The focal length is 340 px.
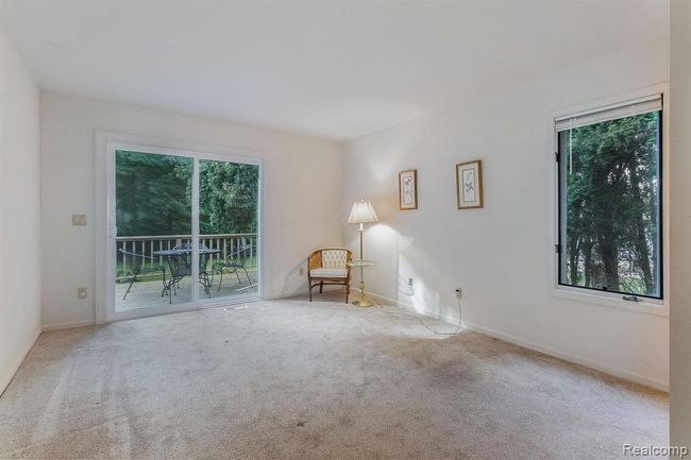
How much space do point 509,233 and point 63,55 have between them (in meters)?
4.02

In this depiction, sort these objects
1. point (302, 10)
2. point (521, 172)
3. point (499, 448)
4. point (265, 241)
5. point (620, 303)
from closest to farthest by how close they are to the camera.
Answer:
point (499, 448)
point (302, 10)
point (620, 303)
point (521, 172)
point (265, 241)

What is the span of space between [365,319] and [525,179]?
7.13 feet

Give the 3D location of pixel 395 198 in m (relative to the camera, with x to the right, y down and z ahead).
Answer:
(0.67, -0.42, 4.49)

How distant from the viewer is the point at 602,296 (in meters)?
2.57

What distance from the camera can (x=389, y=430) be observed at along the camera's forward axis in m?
1.80

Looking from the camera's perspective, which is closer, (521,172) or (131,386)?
(131,386)

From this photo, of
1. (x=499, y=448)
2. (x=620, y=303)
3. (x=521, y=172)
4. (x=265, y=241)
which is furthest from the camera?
(x=265, y=241)

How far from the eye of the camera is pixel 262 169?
472 cm

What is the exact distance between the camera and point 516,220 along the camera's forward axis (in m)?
3.12

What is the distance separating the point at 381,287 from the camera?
187 inches

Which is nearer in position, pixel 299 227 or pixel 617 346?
pixel 617 346

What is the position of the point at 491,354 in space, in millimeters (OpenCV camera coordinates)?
(1230, 1047, 2852)

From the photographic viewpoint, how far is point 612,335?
2.50m

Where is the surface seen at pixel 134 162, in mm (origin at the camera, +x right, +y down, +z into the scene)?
(-2426, -782, 3895)

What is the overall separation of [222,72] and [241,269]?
2.66 metres

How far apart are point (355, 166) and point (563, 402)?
391 centimetres

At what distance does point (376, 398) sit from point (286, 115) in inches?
128

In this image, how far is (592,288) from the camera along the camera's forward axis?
269 centimetres

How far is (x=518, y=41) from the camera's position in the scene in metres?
2.38

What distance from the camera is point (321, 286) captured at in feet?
16.6

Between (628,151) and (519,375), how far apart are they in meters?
1.83

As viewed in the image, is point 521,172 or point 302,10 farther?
point 521,172
